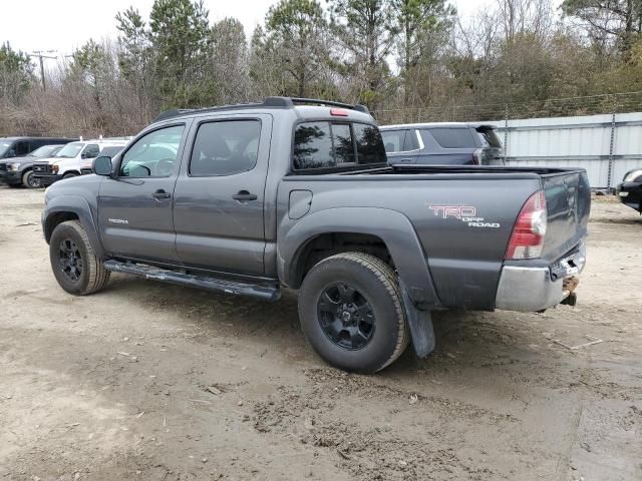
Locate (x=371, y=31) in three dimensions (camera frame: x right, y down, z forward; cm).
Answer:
(241, -994, 2634)

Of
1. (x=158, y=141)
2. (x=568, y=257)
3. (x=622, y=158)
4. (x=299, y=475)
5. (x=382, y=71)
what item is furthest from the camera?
(x=382, y=71)

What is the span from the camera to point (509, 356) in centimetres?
436

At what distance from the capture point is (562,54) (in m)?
23.0

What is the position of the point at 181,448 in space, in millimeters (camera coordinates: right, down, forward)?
(-777, 1156, 3076)

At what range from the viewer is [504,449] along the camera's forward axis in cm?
305

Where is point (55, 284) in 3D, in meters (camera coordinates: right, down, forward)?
(-3.20, 0.53, 6.68)

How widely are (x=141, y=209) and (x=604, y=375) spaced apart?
161 inches

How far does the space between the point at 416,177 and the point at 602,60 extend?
23.2 metres

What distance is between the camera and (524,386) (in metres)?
3.83

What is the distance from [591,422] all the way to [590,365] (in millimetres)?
944

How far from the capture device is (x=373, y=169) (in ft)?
17.1

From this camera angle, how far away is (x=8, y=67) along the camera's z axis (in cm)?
4600

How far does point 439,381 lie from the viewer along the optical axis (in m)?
3.92

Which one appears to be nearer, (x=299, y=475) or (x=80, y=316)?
(x=299, y=475)

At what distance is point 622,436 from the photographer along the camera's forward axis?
3150 millimetres

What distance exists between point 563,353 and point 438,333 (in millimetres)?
997

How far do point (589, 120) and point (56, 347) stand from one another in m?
15.9

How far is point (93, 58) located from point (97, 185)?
37.1 metres

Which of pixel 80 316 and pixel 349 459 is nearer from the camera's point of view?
pixel 349 459

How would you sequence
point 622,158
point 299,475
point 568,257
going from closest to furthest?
point 299,475 < point 568,257 < point 622,158

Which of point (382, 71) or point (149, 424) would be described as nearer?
point (149, 424)

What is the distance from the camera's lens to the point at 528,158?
17406mm
